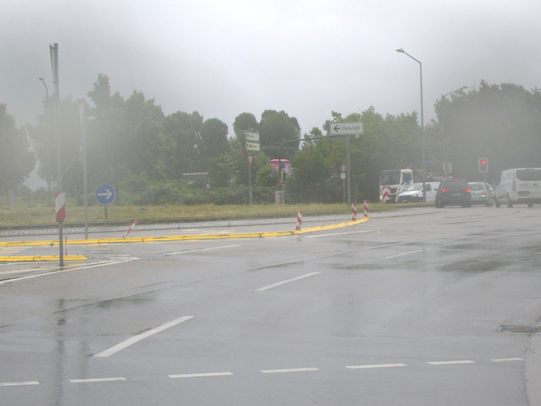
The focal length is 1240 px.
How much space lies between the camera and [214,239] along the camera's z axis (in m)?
28.3

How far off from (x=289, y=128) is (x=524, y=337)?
112 feet

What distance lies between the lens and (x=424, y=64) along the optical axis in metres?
45.2

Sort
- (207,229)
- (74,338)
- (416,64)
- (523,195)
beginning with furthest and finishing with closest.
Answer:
(523,195) → (416,64) → (207,229) → (74,338)

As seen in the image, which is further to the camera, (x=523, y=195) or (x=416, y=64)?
(x=523, y=195)

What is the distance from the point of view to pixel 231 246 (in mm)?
25218

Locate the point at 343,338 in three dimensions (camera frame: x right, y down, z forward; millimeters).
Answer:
(2692, 4973, 45762)

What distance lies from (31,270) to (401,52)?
27.1m

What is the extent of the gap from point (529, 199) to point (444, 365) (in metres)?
53.2

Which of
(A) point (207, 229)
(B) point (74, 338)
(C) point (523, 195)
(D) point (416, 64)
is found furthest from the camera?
(C) point (523, 195)

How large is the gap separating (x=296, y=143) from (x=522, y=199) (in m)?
20.9

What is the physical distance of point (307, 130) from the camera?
45.6m

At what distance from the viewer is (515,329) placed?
12.6m

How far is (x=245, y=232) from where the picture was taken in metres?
31.1

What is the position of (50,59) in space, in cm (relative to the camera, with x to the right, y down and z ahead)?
(-366, -236, 2059)

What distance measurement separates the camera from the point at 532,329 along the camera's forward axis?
12.6 meters

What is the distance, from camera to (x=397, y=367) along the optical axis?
9.96 meters

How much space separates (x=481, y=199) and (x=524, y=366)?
196ft

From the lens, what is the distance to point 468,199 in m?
69.1

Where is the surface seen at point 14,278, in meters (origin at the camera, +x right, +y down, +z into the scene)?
(-3.80, 1.11, 18.36)

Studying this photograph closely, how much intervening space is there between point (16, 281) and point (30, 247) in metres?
7.89

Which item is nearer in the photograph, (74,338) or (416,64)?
(74,338)

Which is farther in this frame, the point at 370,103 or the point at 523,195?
the point at 523,195
